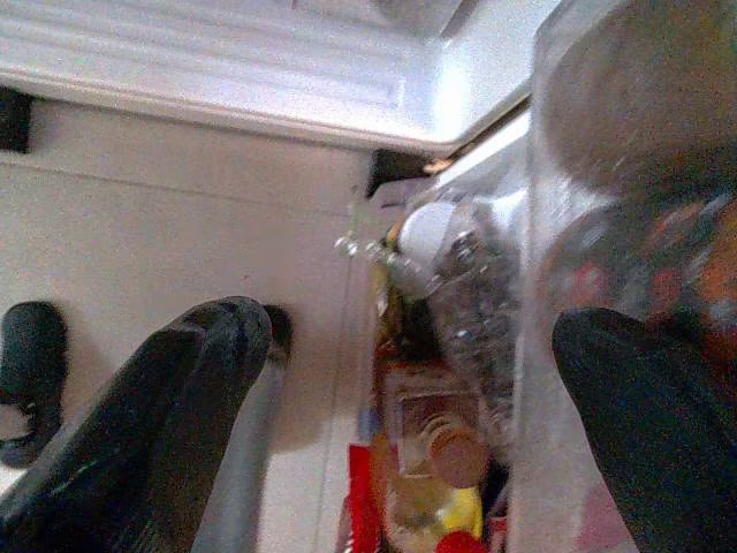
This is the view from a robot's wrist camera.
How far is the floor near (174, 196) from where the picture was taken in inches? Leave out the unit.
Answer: 23.4
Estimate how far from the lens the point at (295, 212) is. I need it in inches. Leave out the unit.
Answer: 24.3
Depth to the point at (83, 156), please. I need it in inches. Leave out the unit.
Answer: 22.7
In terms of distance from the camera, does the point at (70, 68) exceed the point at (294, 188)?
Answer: no
